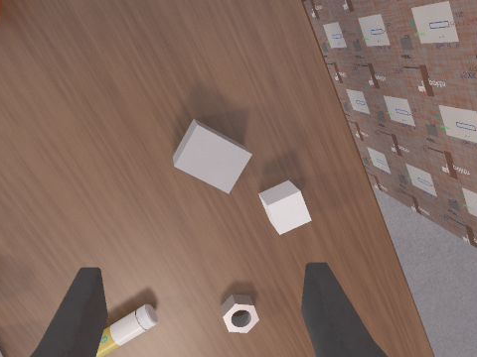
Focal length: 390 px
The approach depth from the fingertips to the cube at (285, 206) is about 13.6 cm.
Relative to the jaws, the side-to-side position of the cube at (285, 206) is 5.9 cm right.
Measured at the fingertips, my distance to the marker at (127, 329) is 19.4 cm.
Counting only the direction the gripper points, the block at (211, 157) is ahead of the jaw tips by 13.5 cm.
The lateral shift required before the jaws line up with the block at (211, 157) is 0.7 cm right.
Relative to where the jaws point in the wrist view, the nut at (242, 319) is 15.0 cm down.
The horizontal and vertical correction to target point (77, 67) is 7.9 cm left and 4.6 cm up.
